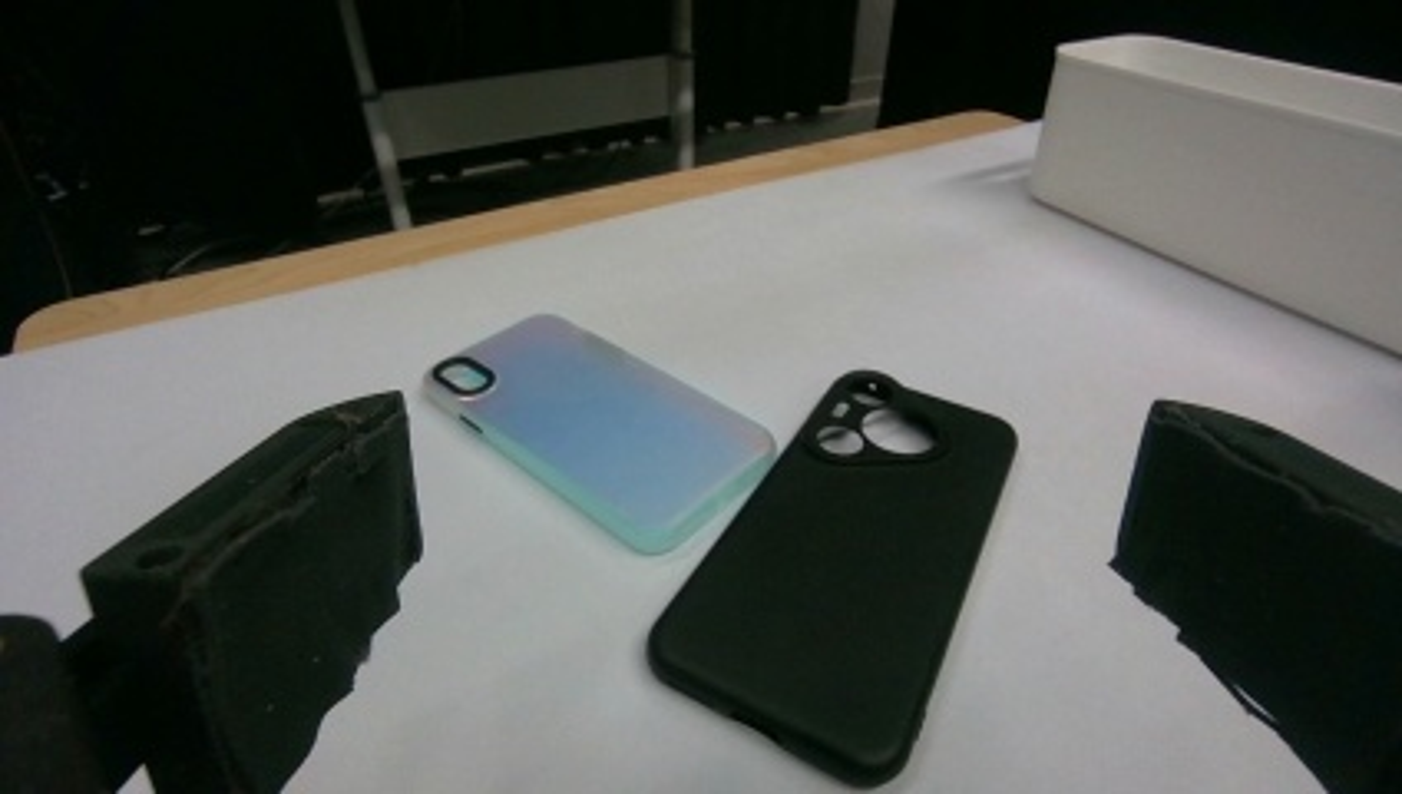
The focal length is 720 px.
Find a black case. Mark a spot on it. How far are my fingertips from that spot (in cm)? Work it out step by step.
Where the fingertips would meet: at (762, 445), depth ≈ 11.4 cm
Black case: at (844, 564), depth ≈ 22.9 cm
Forward = object depth − fingertip depth = 22.9 − 11.4 = 11.5 cm
Right of the fingertips ≈ 3.6 cm
Down from the fingertips ≈ 4.5 cm
Distance = √(forward² + right² + down²) = √(11.5² + 3.6² + 4.5²) = 12.9 cm
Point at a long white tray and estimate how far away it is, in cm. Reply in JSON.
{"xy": [1228, 183], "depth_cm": 37.9}
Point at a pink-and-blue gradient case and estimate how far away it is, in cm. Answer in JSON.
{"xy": [603, 428], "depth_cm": 28.9}
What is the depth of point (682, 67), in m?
1.812
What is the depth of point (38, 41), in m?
1.395
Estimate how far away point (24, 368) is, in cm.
32.2
